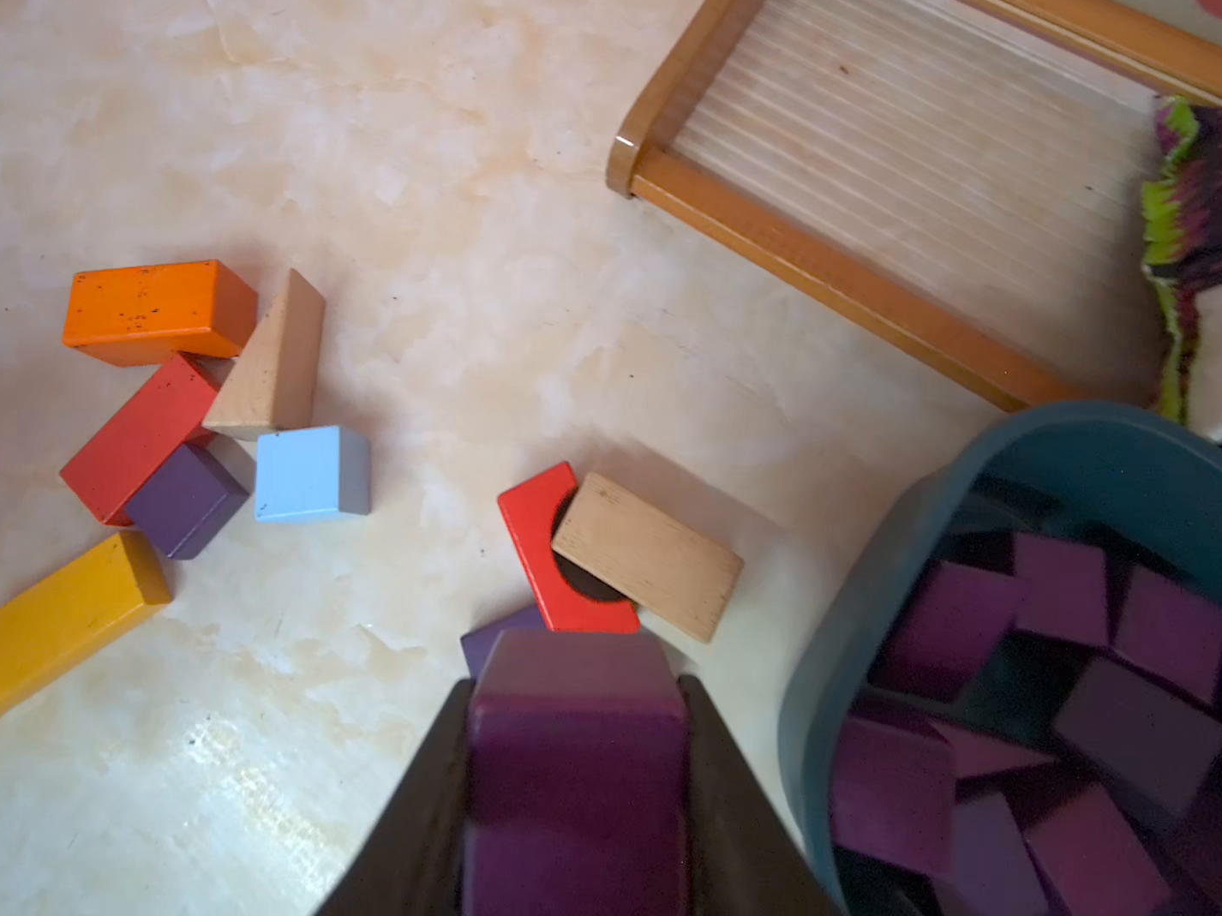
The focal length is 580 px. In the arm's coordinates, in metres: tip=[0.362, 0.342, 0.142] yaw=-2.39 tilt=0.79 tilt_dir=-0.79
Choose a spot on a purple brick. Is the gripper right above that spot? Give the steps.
Purple brick: pixel (576, 777)
Where the gripper would land: (573, 710)
Gap right in the image ≈ 0.001 m
Gap up in the image ≈ -0.004 m
Image right, in the arm's axes = (cos(yaw), sin(yaw)) = (cos(-2.39), sin(-2.39)) = (-0.731, -0.683)
Image up, in the arm's axes = (-sin(yaw), cos(yaw)) = (0.683, -0.731)
Move = gap right * image right + gap up * image up = 0.001 * (-0.731, -0.683) + (-0.004) * (0.683, -0.731) = (-0.003, 0.002) m
Goal = tip + move = (0.362, 0.342) + (-0.003, 0.002) = (0.359, 0.344) m
Length of the move = sqrt((-0.003)^2 + 0.002^2) = 0.004 m
Lined up (within 0.02 m)? 0.004 < 0.02, so yes
